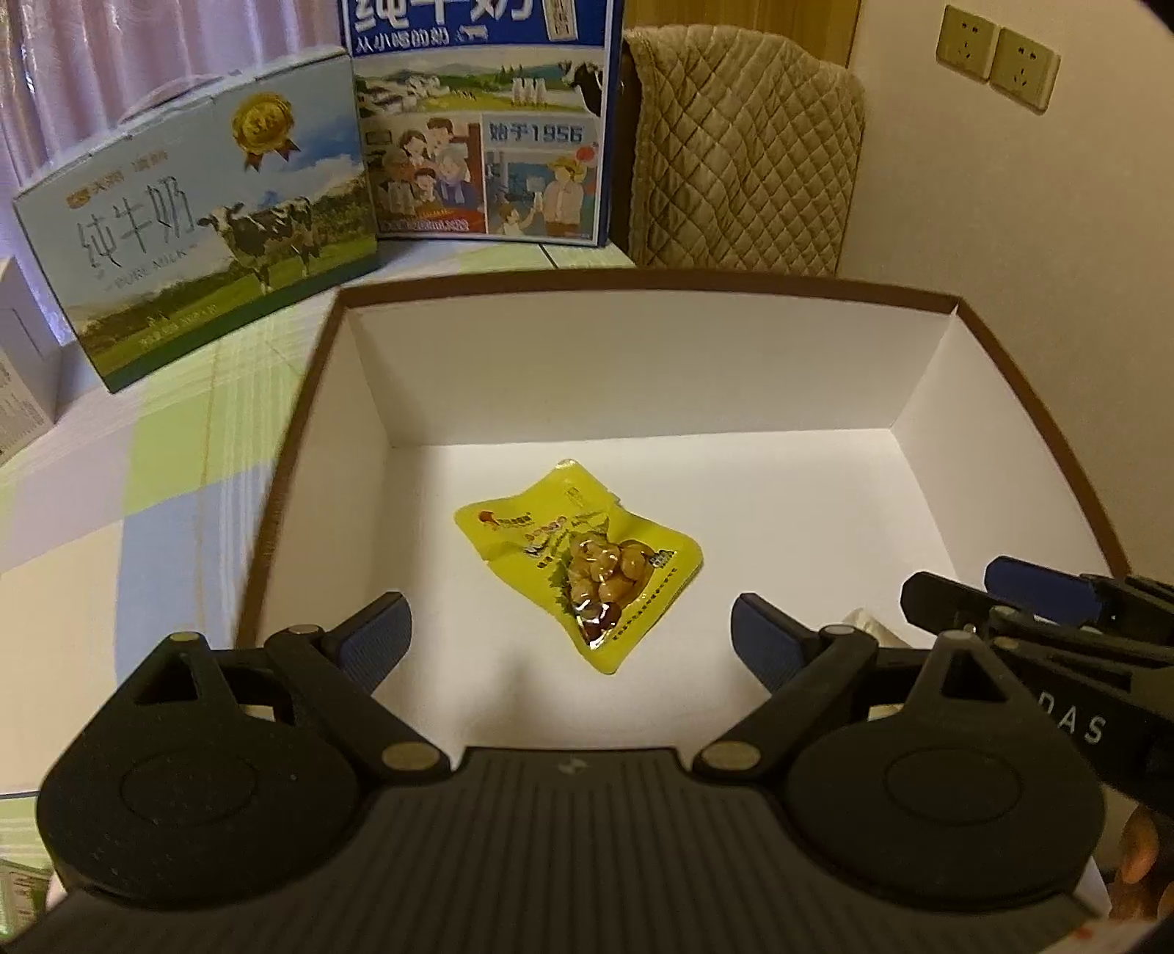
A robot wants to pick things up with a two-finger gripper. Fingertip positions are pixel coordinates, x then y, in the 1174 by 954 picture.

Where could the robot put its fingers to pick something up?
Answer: [[509, 612], [632, 501]]

